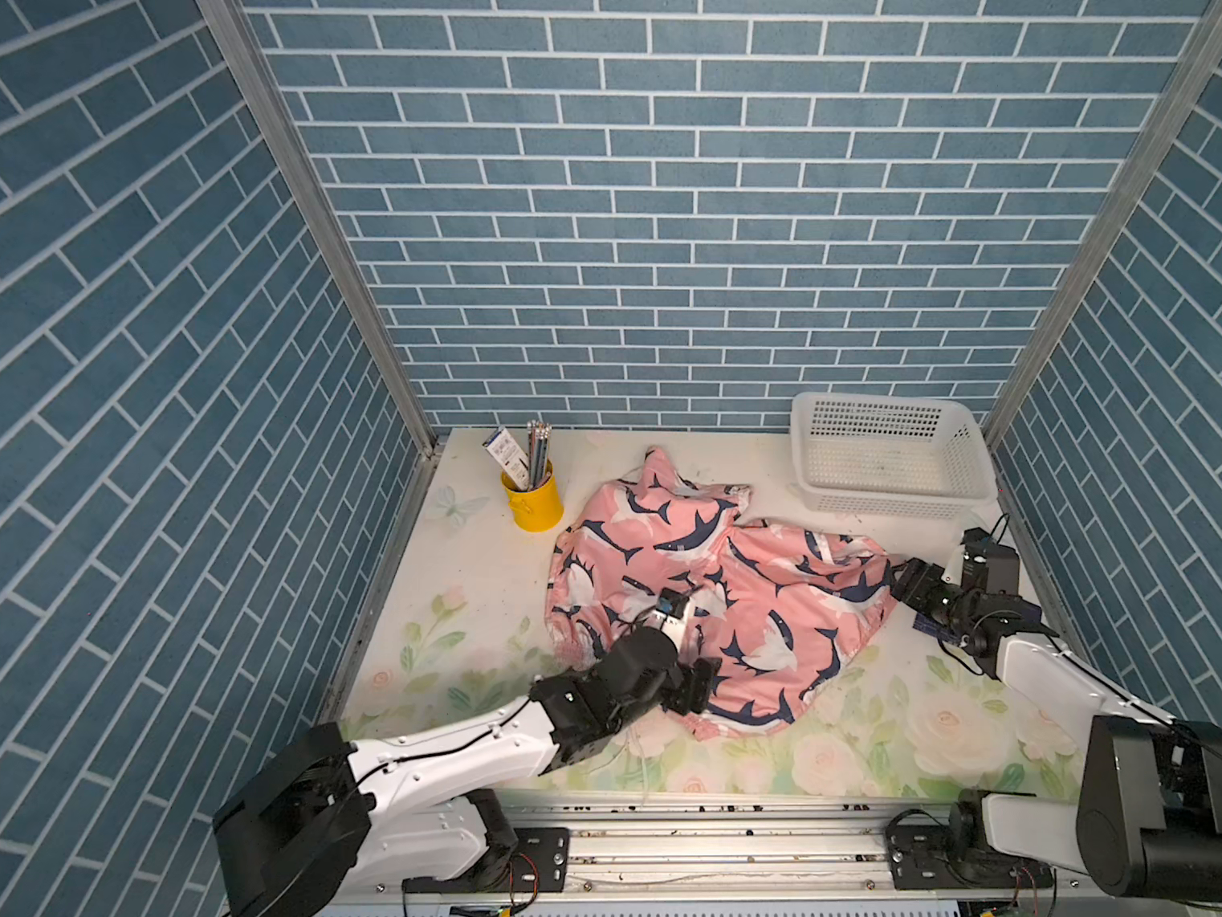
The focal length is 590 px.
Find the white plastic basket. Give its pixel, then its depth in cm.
(868, 455), 121.4 cm
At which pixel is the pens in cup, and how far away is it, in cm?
(538, 434), 99.8 cm
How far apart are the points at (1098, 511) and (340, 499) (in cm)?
123.3
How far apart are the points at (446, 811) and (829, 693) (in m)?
0.55
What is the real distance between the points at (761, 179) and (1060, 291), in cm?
55.4
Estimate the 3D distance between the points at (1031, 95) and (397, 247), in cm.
94.7
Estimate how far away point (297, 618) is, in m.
0.85
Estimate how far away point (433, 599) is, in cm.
99.6
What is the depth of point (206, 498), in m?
0.70
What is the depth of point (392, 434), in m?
1.14
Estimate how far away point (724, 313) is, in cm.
104.1
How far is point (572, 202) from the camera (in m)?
0.89
